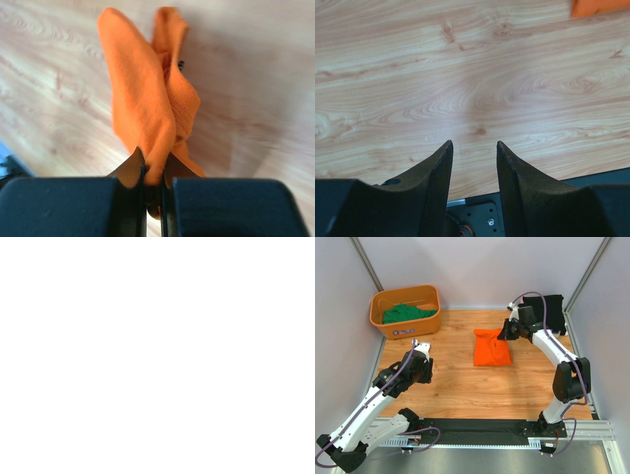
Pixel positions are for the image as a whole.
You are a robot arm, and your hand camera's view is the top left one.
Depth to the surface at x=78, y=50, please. 371 mm
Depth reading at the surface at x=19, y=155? 554 mm
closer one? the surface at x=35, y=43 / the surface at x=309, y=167 The surface at x=309, y=167
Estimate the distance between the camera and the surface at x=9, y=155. 582 mm
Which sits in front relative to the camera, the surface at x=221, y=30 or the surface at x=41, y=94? The surface at x=221, y=30
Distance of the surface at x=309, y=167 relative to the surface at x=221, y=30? 194 mm
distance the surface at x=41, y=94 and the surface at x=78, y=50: 167 mm
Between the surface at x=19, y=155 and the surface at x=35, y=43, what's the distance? 330 mm
